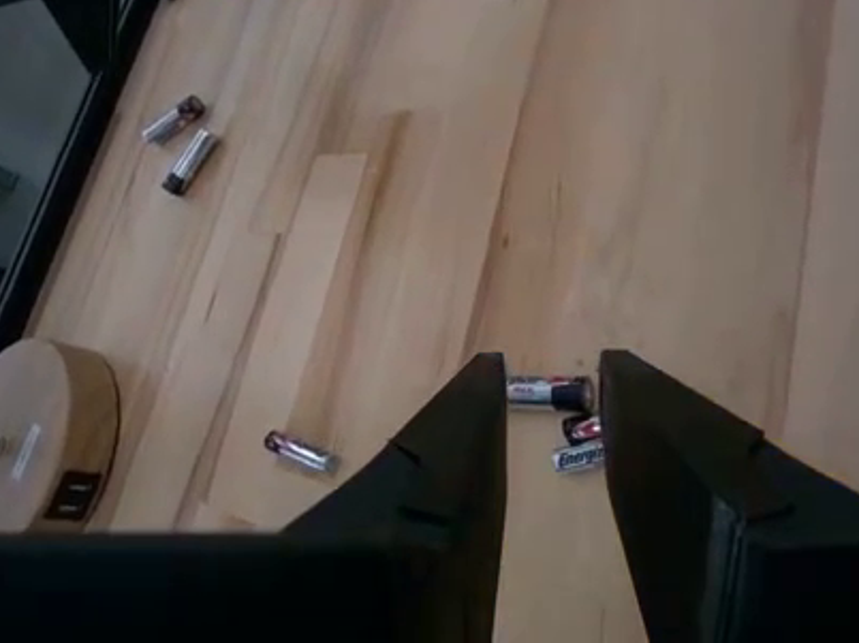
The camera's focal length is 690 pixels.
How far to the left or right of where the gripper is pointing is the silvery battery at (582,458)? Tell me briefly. 1.1 inches right, roughly.
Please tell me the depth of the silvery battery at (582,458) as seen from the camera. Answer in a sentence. It's about 10.5 inches away.
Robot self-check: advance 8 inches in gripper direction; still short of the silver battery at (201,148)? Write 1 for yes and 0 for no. 1
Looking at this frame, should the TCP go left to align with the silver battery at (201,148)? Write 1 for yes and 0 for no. 1
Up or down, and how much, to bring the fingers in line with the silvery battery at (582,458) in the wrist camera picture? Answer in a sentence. Jog 4.1 inches down.
